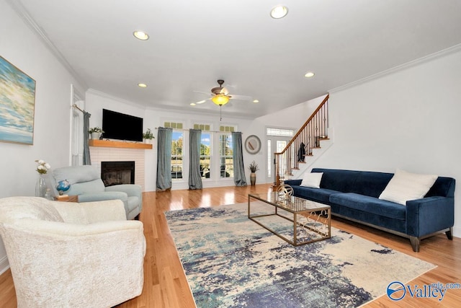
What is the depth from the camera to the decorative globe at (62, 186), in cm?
233.8
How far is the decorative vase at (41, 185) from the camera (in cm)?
212.5
